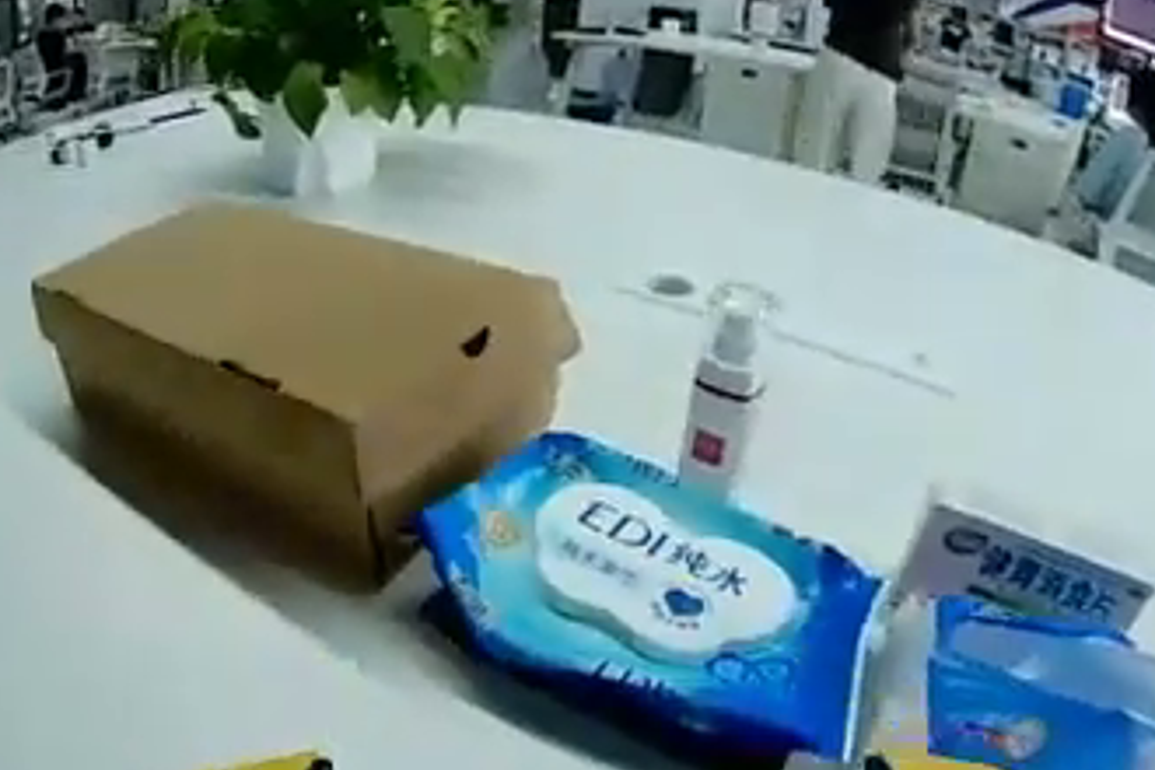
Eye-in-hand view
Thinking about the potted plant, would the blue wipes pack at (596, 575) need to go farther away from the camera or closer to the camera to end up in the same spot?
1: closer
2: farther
2
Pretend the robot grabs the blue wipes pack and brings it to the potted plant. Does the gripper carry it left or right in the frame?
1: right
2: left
2
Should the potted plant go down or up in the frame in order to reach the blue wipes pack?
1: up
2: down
2
